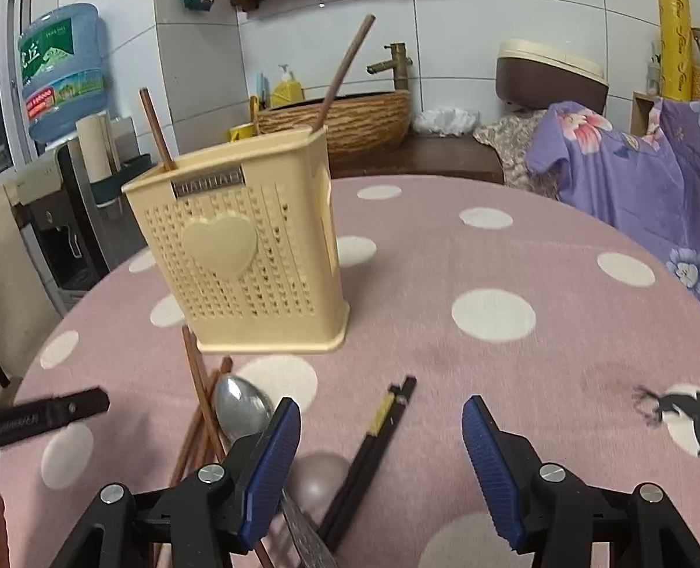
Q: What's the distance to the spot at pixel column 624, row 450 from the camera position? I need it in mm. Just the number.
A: 150
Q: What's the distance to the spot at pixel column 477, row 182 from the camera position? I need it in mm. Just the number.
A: 558
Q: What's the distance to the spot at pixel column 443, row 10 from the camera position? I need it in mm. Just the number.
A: 807
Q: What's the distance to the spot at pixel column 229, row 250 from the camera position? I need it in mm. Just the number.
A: 228
